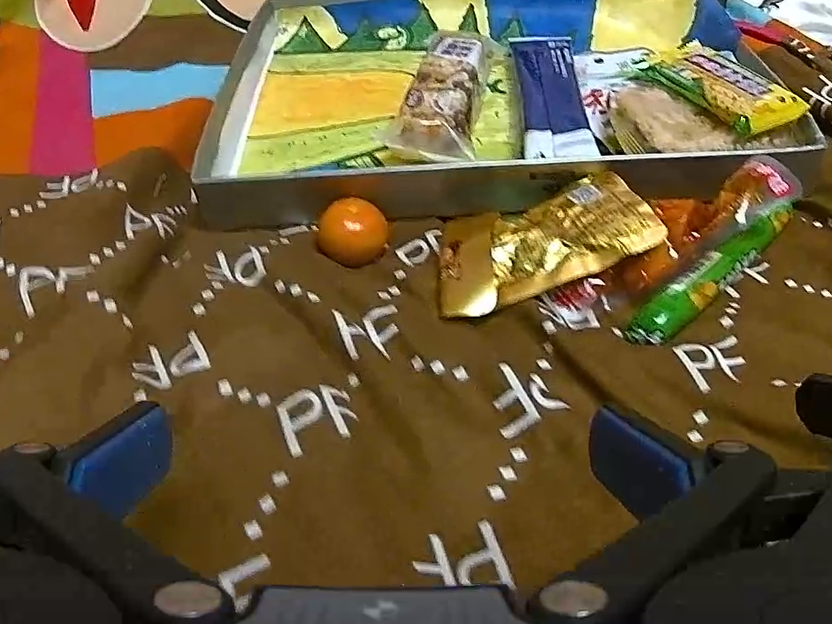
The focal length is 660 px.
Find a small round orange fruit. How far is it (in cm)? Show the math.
Position in the image: (354, 232)
Edges: (322, 216), (385, 247)
Apparent size = √((385 − 322)² + (247 − 216)²) = 70 px
True size ≈ 3.3 cm
Distance = focal length × true size ÷ apparent size = 660 × 3.3 ÷ 70 = 31.1 cm
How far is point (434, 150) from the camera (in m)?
0.351
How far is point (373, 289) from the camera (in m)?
0.286
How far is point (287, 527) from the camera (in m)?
0.176
